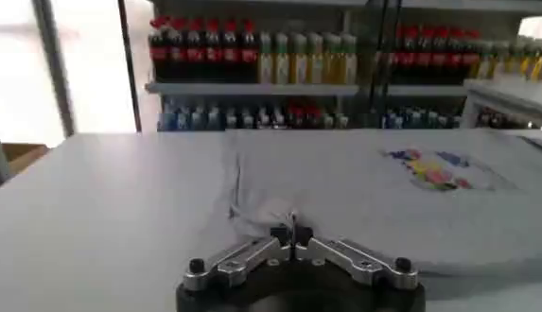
the spot at pixel (x=371, y=232) depth from viewpoint (inches):
13
straight-line distance the spot at pixel (x=229, y=108) to the spot at pixel (x=222, y=29) (inches):
15
viewer distance to the spot at pixel (x=222, y=29) (inches):
50
the spot at pixel (x=525, y=240) camera depth (inches):
13
more distant of the spot at pixel (x=162, y=194) / the spot at pixel (x=229, y=108):
spot at pixel (x=229, y=108)
